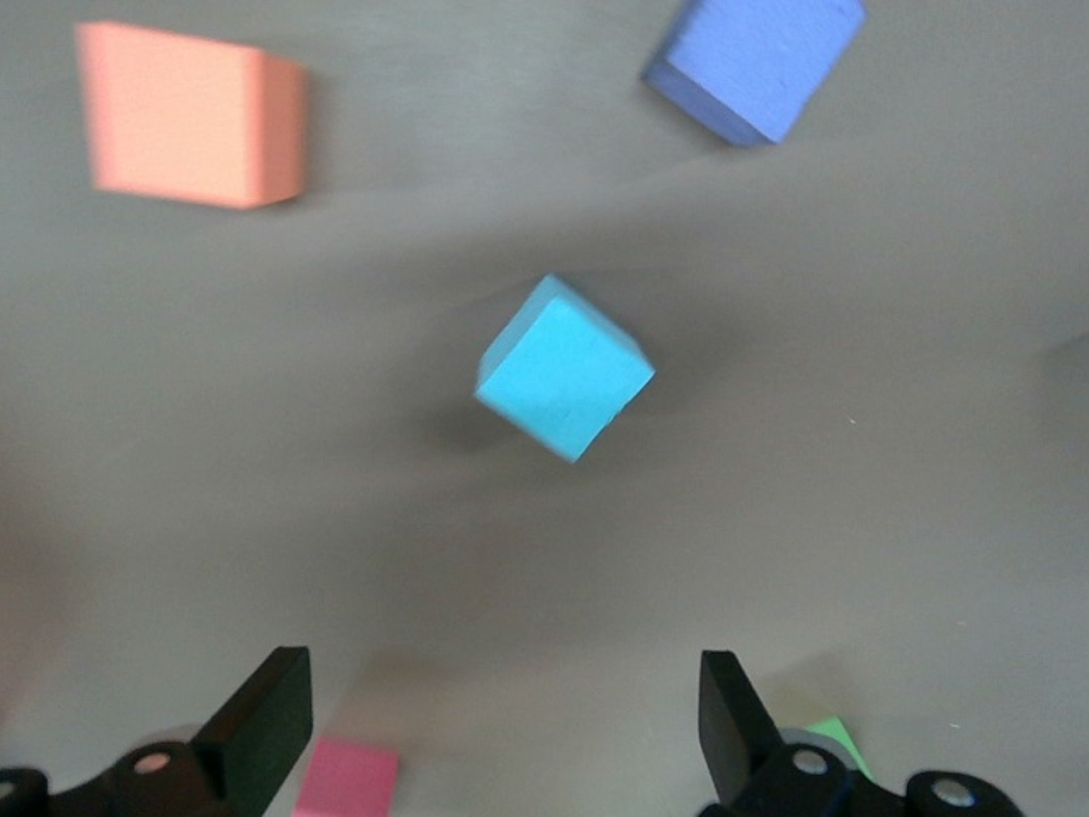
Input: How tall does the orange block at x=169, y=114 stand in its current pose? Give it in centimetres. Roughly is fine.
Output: 6 cm
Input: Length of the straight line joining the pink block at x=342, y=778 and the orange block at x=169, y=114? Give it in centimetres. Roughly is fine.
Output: 41 cm
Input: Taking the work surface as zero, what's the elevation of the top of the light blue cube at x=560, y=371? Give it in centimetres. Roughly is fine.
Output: 6 cm
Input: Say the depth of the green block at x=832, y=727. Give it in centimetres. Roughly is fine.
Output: 47 cm
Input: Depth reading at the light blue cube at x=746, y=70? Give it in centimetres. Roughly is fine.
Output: 26 cm
